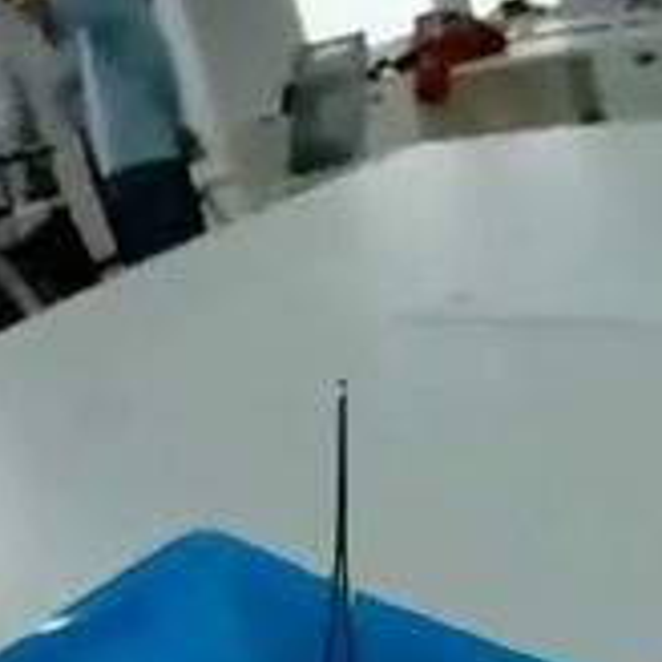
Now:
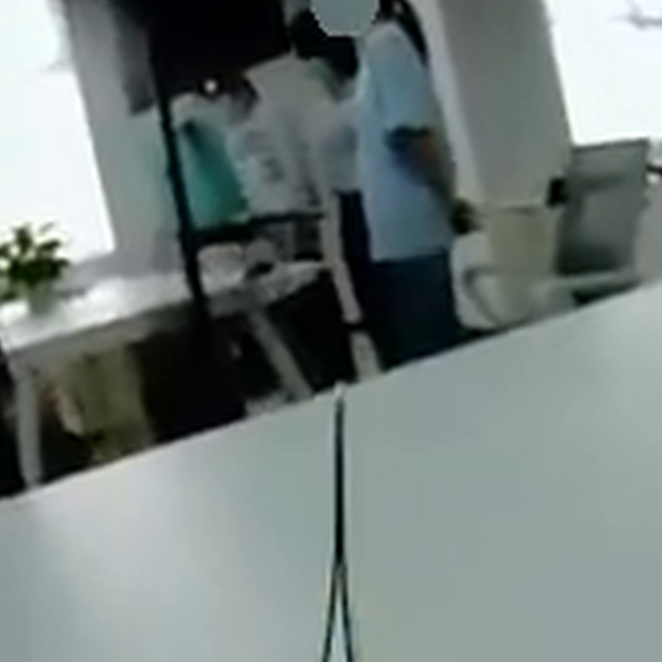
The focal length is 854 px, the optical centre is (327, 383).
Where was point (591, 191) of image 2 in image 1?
[324, 92]
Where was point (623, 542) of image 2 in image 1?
[281, 405]
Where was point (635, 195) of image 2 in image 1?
[362, 90]
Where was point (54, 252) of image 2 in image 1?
out of view
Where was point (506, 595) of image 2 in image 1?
[160, 473]
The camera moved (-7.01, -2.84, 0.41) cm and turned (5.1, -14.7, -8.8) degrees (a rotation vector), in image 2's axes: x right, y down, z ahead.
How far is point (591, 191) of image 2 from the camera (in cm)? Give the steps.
Same point in image 1: (324, 92)
Lens distortion: too large to triangulate
Depth by eye ≈ 227.1 cm
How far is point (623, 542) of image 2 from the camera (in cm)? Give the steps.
Same point in image 1: (281, 405)
Lens distortion: too large to triangulate
Depth by eye ≈ 41.3 cm
